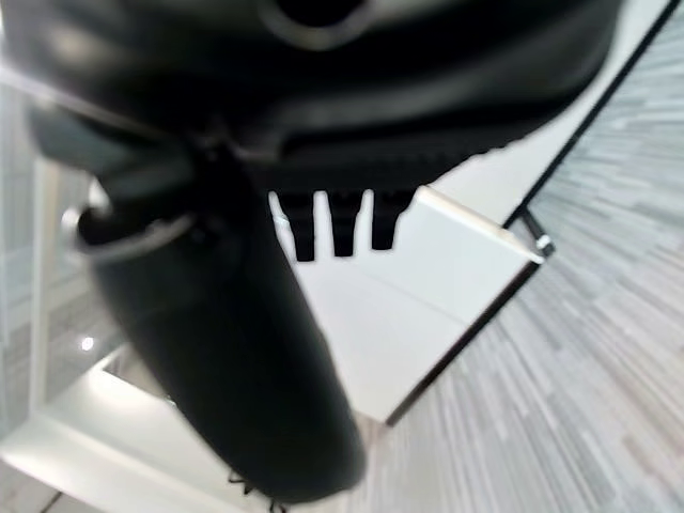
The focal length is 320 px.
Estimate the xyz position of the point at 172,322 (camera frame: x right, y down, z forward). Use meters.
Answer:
(-0.034, 0.011, 0.065)

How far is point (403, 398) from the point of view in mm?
1392

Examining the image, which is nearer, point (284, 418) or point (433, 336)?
point (284, 418)

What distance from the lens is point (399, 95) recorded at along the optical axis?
0.054 meters

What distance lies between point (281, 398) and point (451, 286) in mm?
1175

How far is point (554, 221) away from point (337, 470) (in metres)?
1.299

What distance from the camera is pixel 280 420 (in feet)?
0.254

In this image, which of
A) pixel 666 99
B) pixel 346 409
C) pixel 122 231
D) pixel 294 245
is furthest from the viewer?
pixel 666 99

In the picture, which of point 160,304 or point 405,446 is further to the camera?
point 405,446

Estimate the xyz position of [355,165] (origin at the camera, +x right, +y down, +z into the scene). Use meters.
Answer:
(0.003, -0.021, 0.067)

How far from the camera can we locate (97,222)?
6.1cm

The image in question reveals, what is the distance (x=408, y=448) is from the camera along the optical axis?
47.81 inches

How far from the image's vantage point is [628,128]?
1026 mm

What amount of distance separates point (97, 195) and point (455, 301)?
1.231 metres

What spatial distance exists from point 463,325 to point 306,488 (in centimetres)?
122.9

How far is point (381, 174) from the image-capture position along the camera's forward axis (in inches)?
2.84

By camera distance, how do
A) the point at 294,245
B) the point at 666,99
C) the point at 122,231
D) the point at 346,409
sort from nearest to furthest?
the point at 122,231
the point at 346,409
the point at 294,245
the point at 666,99

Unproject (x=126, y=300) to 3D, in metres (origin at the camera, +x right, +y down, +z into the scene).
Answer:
(-0.042, 0.007, 0.063)

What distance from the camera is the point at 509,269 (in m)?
1.098

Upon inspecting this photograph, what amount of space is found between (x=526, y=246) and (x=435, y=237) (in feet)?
1.212

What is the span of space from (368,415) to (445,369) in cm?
44.6

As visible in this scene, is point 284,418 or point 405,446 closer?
point 284,418

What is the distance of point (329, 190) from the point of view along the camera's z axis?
8.0 centimetres
